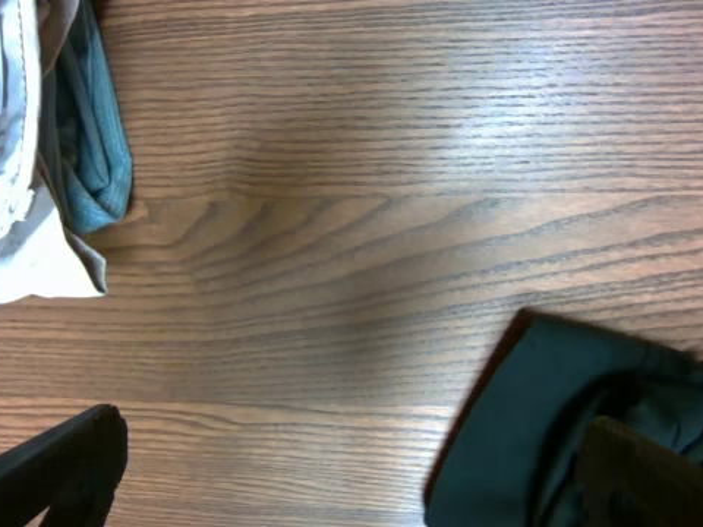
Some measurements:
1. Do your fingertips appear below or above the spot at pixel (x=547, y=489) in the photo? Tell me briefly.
In the photo, the fingertips are above the spot at pixel (x=547, y=489).
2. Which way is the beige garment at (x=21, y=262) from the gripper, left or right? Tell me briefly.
In this image, the beige garment at (x=21, y=262) sits on the gripper's left.
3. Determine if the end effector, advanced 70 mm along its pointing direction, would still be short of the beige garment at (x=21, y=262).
Yes
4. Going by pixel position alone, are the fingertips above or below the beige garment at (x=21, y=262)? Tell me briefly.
In the image, the fingertips are below the beige garment at (x=21, y=262).
